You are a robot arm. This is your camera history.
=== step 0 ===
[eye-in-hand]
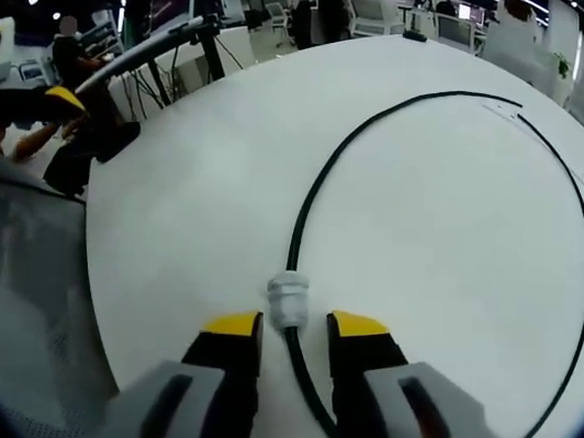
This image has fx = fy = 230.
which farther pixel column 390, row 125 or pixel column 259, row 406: Pixel column 390, row 125
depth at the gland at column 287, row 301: 12.1 centimeters
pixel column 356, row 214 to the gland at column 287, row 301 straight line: 8.4 centimeters
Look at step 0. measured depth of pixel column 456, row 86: 30.6 centimeters
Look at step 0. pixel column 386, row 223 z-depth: 15.8 centimeters
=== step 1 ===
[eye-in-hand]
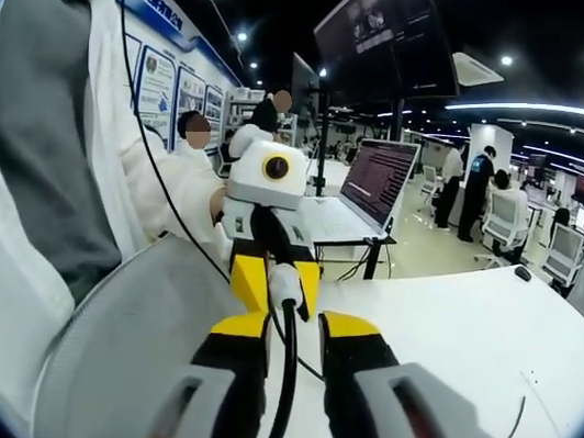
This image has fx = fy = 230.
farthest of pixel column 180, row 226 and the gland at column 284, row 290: Pixel column 180, row 226
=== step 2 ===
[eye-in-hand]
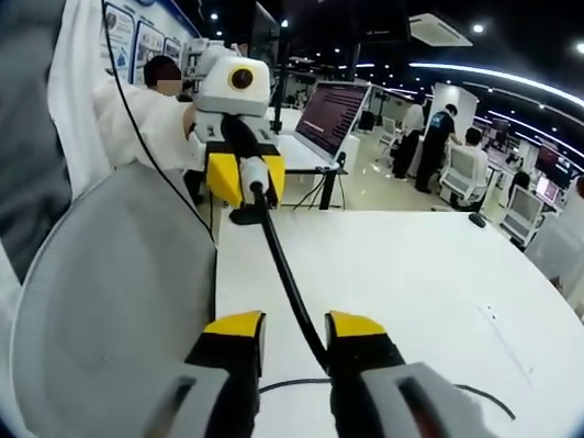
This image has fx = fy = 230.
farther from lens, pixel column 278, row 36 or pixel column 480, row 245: Pixel column 278, row 36
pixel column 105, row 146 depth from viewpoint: 24.1 centimeters
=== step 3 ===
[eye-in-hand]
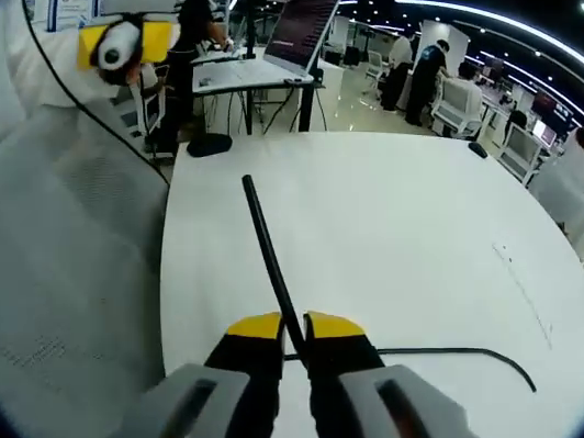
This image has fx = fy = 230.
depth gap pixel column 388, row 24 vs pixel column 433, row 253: 339.7 centimeters
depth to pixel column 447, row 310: 24.7 centimeters
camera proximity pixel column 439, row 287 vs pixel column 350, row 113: Pixel column 439, row 287
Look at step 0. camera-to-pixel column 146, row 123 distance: 35.0 centimeters
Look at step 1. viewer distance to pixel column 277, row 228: 21.8 centimeters
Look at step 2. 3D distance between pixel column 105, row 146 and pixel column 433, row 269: 73.6 centimeters
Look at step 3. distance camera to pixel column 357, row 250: 31.5 centimeters
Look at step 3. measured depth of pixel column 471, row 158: 64.5 centimeters
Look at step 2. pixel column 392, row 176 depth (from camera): 381.9 centimeters
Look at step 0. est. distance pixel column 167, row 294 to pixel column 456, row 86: 53.5 centimeters
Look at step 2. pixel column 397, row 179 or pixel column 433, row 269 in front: Pixel column 433, row 269
